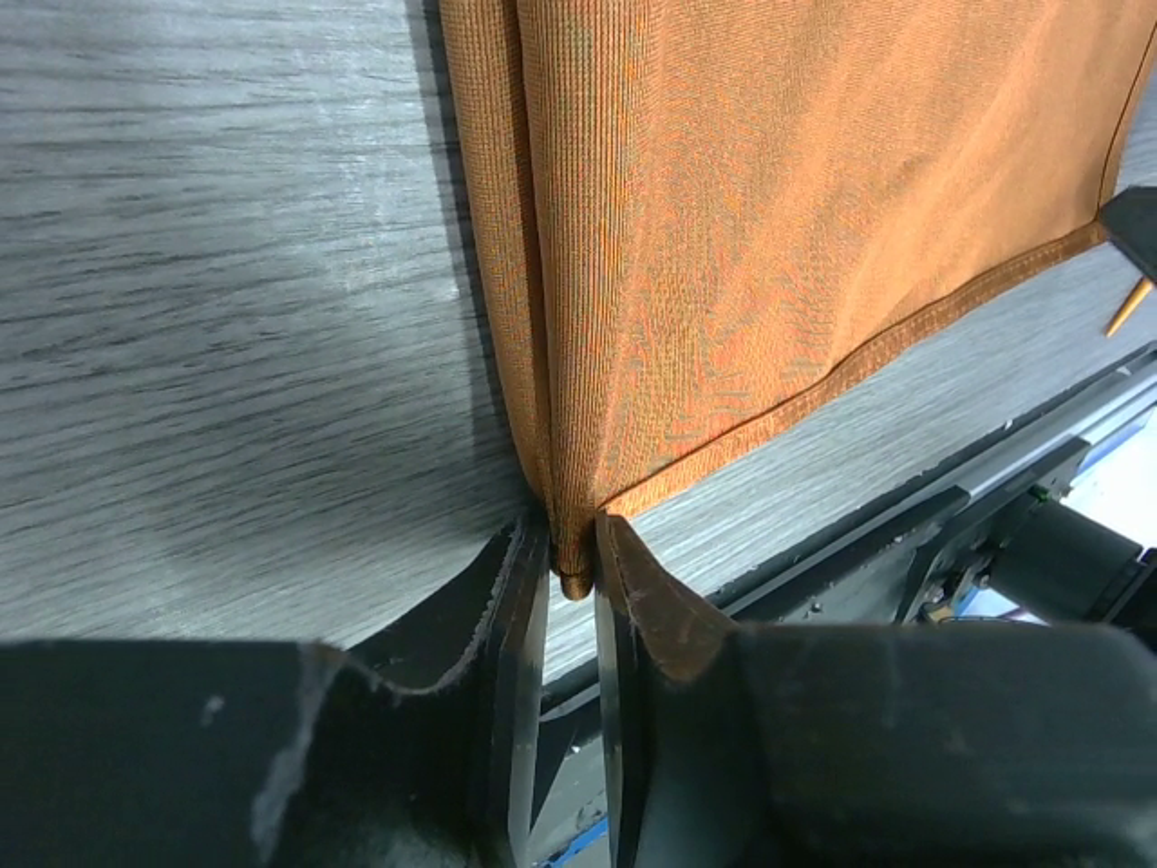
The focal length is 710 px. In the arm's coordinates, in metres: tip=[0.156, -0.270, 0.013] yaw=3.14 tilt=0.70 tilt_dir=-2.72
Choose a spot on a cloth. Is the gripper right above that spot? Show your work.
Cloth: pixel (733, 199)
Spot straight below the gripper: (564, 524)
Offset right in the picture ~ 0.044 m
Offset up in the picture ~ 0.059 m
Picture right, in the arm's axes = (cos(yaw), sin(yaw)) = (cos(3.14), sin(3.14)) = (-1.000, 0.002)
Picture up, in the arm's axes = (-sin(yaw), cos(yaw)) = (-0.002, -1.000)
Move = offset right * picture right + offset up * picture up = 0.044 * (-1.000, 0.002) + 0.059 * (-0.002, -1.000) = (-0.044, -0.059) m
Goal = tip + move = (0.156, -0.270) + (-0.044, -0.059) = (0.112, -0.329) m
Distance to move = sqrt((-0.044)**2 + (-0.059)**2) = 0.074 m
Lined up (within 0.02 m)? 0.074 >= 0.02, so no
